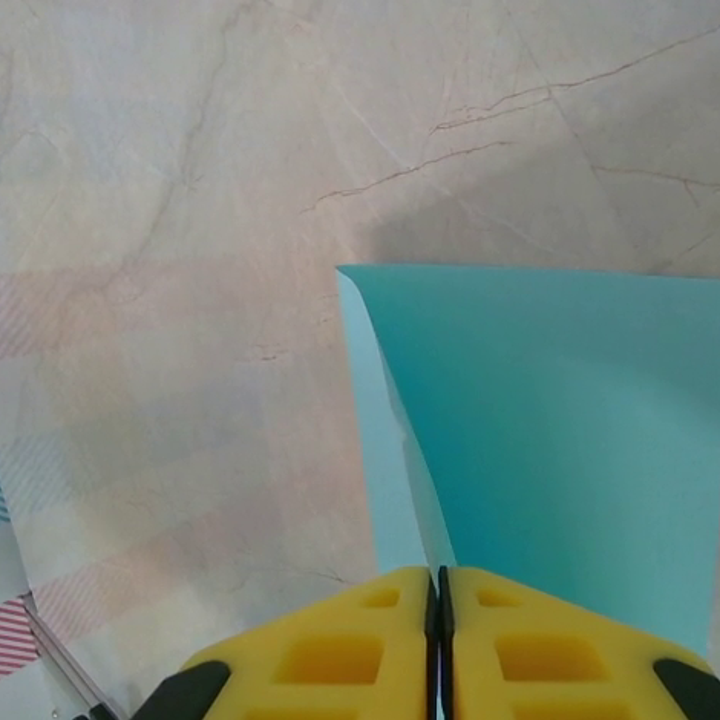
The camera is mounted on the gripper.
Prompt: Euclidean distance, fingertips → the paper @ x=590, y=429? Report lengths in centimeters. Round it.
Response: 5 cm.

